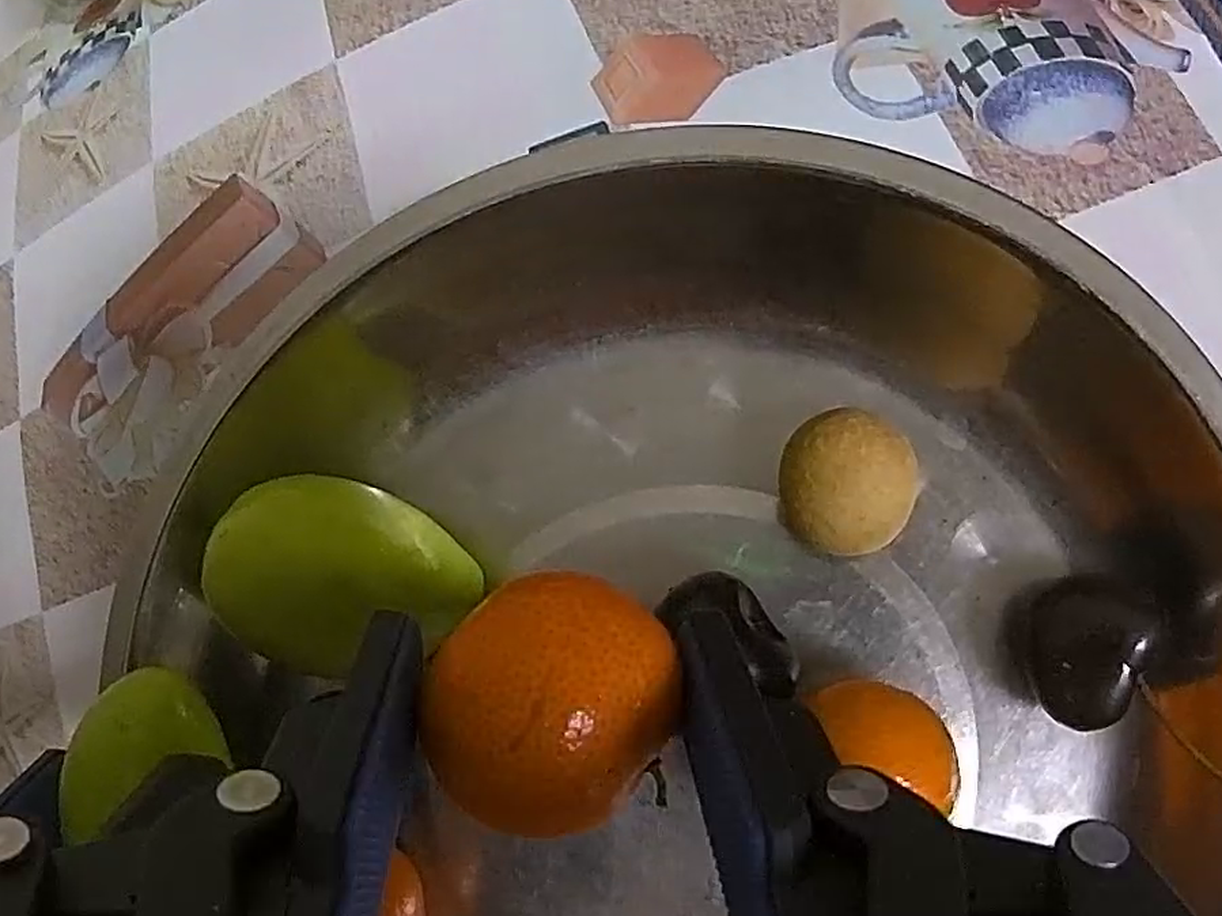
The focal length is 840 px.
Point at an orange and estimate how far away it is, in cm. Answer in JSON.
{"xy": [555, 687], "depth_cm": 10.5}
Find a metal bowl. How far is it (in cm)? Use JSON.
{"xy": [578, 355], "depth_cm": 17.2}
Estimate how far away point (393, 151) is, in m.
0.205
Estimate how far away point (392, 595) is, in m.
0.149
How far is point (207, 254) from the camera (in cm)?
21.7
